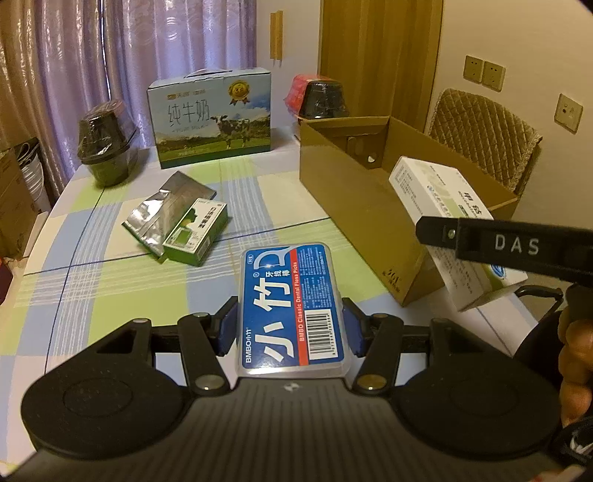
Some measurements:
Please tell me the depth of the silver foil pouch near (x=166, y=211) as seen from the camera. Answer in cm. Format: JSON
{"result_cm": 40.1}
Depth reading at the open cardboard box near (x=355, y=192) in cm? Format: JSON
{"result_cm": 36.3}
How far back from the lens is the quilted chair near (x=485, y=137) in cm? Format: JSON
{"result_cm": 67.7}
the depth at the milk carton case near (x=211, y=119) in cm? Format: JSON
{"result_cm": 55.9}
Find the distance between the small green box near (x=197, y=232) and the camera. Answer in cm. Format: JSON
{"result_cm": 38.7}
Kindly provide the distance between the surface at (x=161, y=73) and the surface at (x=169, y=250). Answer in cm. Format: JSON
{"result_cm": 132.4}
